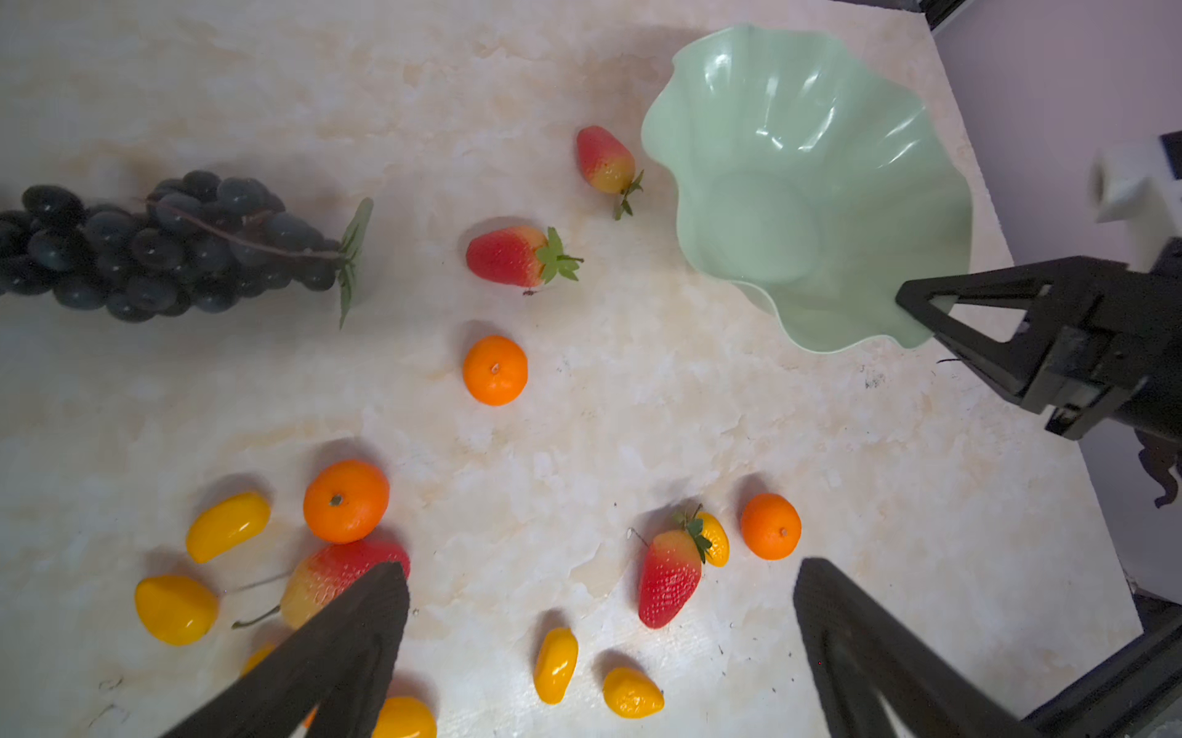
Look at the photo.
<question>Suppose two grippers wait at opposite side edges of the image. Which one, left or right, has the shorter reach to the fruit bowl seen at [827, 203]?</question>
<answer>Right</answer>
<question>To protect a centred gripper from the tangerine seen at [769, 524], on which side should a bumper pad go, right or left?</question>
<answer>Right</answer>
